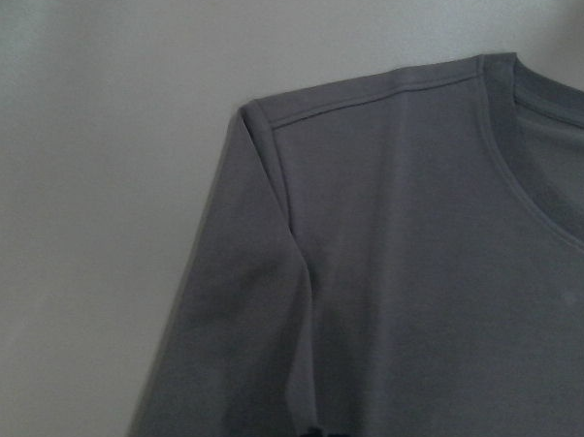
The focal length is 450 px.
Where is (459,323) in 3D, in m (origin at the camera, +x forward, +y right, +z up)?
(0.237, 0.088, -0.055)

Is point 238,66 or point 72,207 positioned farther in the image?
point 238,66

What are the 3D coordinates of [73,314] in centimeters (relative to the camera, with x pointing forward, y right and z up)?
(21.2, -10.3, -4.5)

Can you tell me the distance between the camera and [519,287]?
246mm

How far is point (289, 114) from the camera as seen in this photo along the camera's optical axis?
244 mm

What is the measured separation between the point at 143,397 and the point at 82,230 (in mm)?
85

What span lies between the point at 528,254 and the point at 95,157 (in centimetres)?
23.6

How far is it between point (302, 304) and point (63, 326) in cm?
11.3

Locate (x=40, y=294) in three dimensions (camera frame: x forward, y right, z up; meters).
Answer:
(0.211, -0.118, -0.035)

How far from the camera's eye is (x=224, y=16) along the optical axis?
0.249m

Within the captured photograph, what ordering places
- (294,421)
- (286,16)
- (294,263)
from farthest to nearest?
(286,16) → (294,263) → (294,421)

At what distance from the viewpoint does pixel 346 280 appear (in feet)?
0.765

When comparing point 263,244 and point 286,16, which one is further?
point 286,16

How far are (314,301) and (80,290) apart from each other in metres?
0.113

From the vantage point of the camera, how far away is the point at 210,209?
9.04 inches

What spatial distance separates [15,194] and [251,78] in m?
0.132

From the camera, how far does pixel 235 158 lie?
0.236 metres

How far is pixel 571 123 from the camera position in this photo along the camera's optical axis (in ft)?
0.880

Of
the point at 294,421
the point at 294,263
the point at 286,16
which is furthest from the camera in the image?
the point at 286,16

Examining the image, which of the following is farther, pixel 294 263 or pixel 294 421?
pixel 294 263

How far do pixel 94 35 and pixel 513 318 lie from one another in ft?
0.881

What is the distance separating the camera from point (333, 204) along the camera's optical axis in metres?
0.239

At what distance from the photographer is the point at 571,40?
279mm
